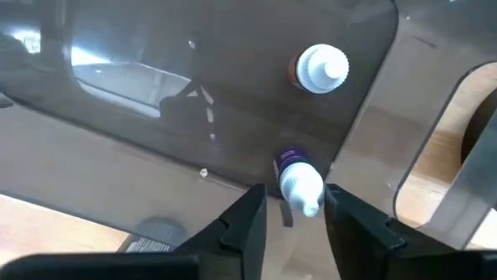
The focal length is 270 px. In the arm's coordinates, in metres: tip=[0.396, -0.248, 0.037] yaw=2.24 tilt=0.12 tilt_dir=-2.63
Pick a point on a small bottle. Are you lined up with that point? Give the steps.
Small bottle: pixel (299, 179)
Spot straight below the gripper: (298, 194)
Offset right in the image ~ 0.001 m
Offset up in the image ~ 0.007 m
Image right, in the arm's axes = (cos(yaw), sin(yaw)) = (cos(2.24), sin(2.24)) = (-0.620, 0.784)
Image up, in the arm's axes = (-sin(yaw), cos(yaw)) = (-0.784, -0.620)
Move = offset right * image right + offset up * image up = 0.001 * (-0.620, 0.784) + 0.007 * (-0.784, -0.620) = (-0.006, -0.004) m
Goal = tip + move = (0.396, -0.248) + (-0.006, -0.004) = (0.390, -0.252) m
Length of the move = sqrt((-0.006)**2 + (-0.004)**2) = 0.007 m
Lined up (within 0.02 m)? 0.007 < 0.02, so yes
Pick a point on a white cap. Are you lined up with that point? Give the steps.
White cap: pixel (322, 66)
Spot straight below the gripper: (298, 194)
Offset right in the image ~ 0.006 m
Offset up in the image ~ 0.049 m
Image right, in the arm's axes = (cos(yaw), sin(yaw)) = (cos(2.24), sin(2.24)) = (-0.620, 0.784)
Image up, in the arm's axes = (-sin(yaw), cos(yaw)) = (-0.784, -0.620)
Move = offset right * image right + offset up * image up = 0.006 * (-0.620, 0.784) + 0.049 * (-0.784, -0.620) = (-0.042, -0.026) m
Goal = tip + move = (0.396, -0.248) + (-0.042, -0.026) = (0.354, -0.274) m
Length of the move = sqrt((-0.042)**2 + (-0.026)**2) = 0.049 m
Lined up (within 0.02 m)? 0.049 >= 0.02, so no
